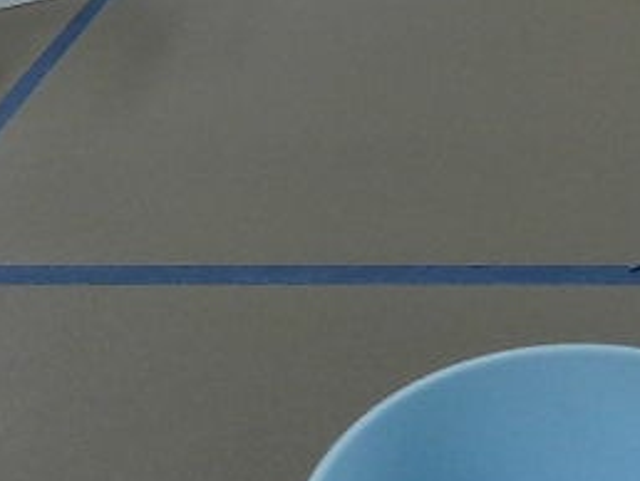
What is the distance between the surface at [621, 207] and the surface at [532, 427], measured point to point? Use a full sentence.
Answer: The surface at [532, 427] lies at a distance from the surface at [621, 207] of about 7.7 in.
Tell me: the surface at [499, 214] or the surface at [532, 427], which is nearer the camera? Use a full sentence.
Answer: Comparing the surface at [499, 214] with the surface at [532, 427], the nearer to the camera is the surface at [532, 427].
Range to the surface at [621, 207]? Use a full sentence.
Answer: The surface at [621, 207] has a depth from the camera of 14.3 in.
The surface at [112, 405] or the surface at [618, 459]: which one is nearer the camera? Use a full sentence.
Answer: In the comparison between the surface at [112, 405] and the surface at [618, 459], the closer to the camera is the surface at [618, 459].
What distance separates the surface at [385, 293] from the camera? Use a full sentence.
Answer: The surface at [385, 293] sits 13.2 in from the camera.
